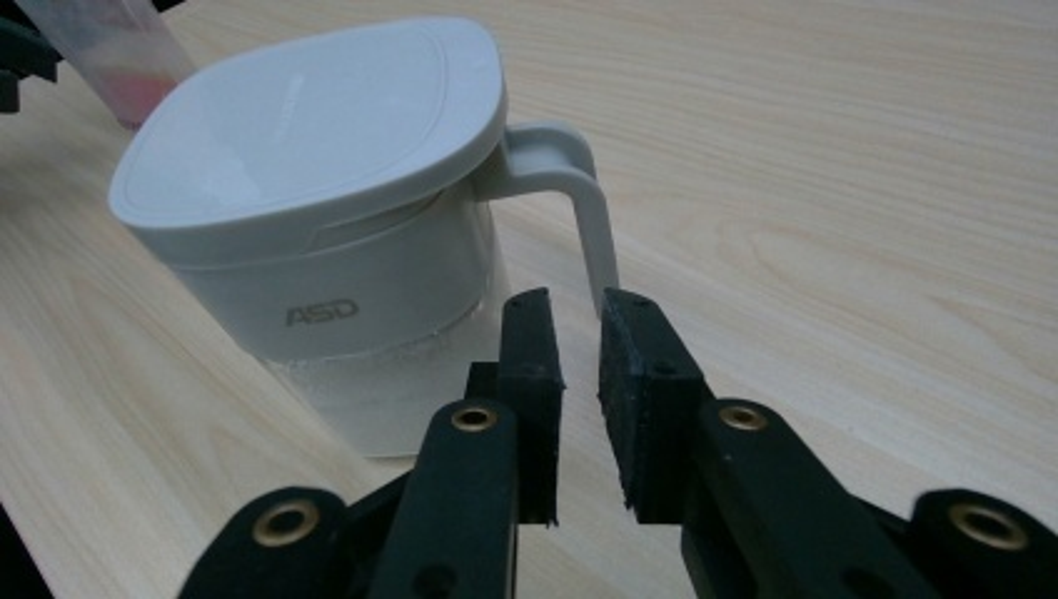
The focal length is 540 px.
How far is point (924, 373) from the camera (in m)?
0.183
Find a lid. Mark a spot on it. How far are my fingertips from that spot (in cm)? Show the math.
Where the fingertips would meet: pixel (571, 330), depth: about 11.2 cm
Lid: pixel (328, 126), depth: about 11.7 cm
Ahead = object depth - fingertip depth = 11.7 - 11.2 = 0.5 cm
Right of the fingertips: about -5.2 cm
Down from the fingertips: about -4.4 cm
Distance = sqrt(ahead^2 + right^2 + down^2) = sqrt(0.5^2 + (-5.2)^2 + (-4.4)^2) = 6.8 cm
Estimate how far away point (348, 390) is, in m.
0.148
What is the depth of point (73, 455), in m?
0.210
